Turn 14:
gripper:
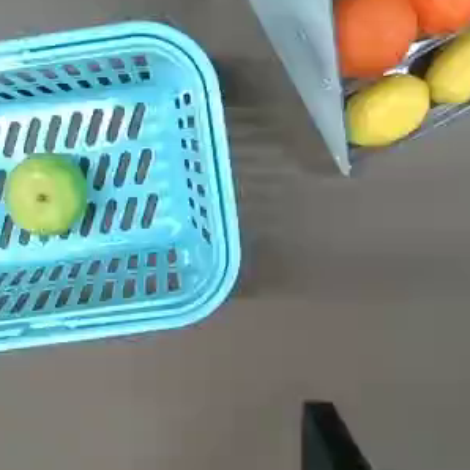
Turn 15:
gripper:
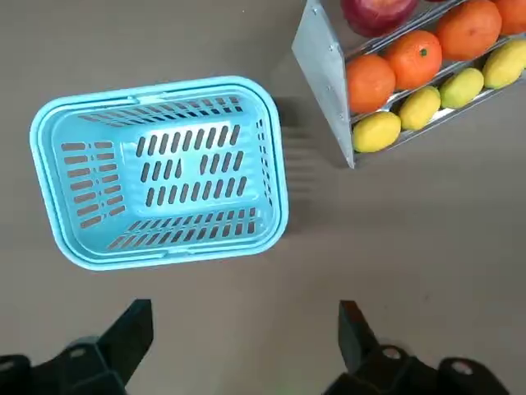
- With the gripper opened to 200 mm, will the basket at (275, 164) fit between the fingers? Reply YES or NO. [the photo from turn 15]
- NO.
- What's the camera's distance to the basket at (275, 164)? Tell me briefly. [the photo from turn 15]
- About 415 mm from the camera.
